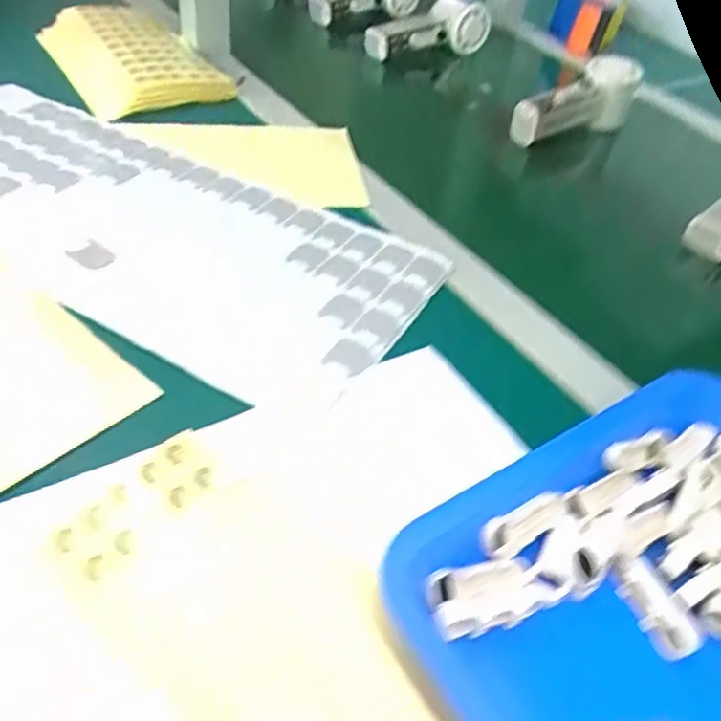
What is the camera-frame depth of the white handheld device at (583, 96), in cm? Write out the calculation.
Edges: (513, 108), (640, 84)
Physical size parallel to the image plane: about 13.3 cm
Size in the image = sqrt((640 - 513)^2 + (108 - 84)^2) = 129 px
Focal length: about 690 px
Depth = focal length * physical size / size in the image = 690 * 13.3 / 129 = 71.1 cm
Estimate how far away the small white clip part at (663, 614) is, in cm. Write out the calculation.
Edges: (620, 557), (689, 655)
Physical size parallel to the image plane: about 5.7 cm
Size in the image = sqrt((689 - 620)^2 + (655 - 557)^2) = 120 px
Depth = focal length * physical size / size in the image = 690 * 5.7 / 120 = 32.8 cm
